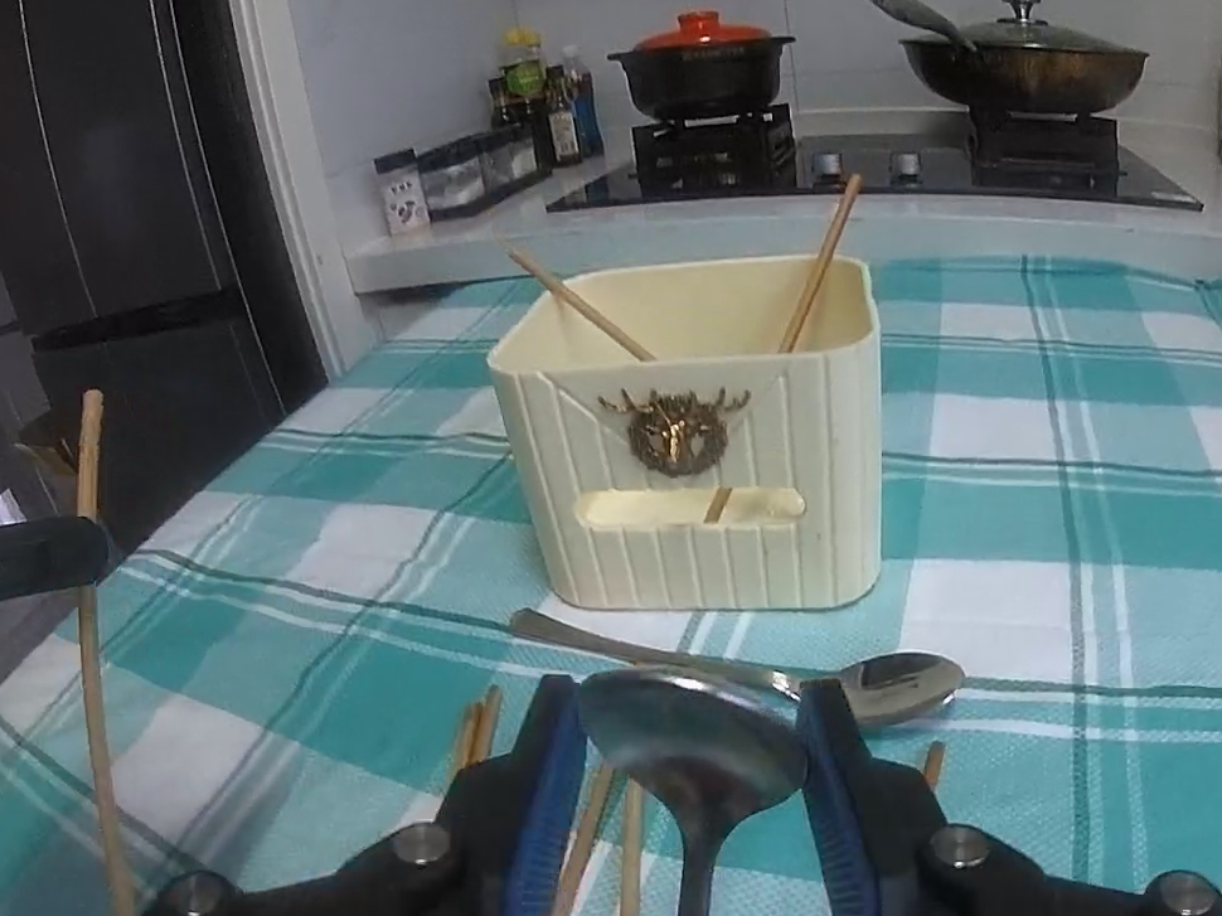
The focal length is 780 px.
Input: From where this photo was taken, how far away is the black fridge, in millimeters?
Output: Roughly 833 mm.
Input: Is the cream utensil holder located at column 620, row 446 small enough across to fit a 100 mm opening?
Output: No.
